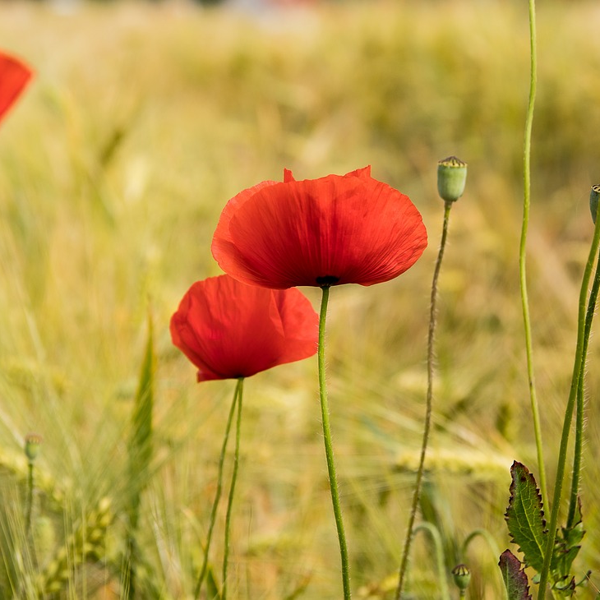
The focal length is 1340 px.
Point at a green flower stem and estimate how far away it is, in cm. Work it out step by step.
Location: (426, 411)
Edge pixels: (398, 597), (449, 202)
Span in the image = sqrt((449 - 398)**2 + (597 - 202)**2) = 398 px
Physical span ~ 13.3 cm
Depth = focal length * physical span / span in the image = 1340 * 13.3 / 398 = 44.8 cm
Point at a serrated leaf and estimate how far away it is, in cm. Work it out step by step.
Location: (527, 517)
Edge pixels: (516, 460), (537, 572)
Span in the image = sqrt((537 - 516)**2 + (572 - 460)**2) = 114 px
Physical span ~ 3.6 cm
Depth = focal length * physical span / span in the image = 1340 * 3.6 / 114 = 42.3 cm
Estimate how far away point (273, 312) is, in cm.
44.2
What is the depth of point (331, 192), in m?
0.400
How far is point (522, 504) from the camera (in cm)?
42.4
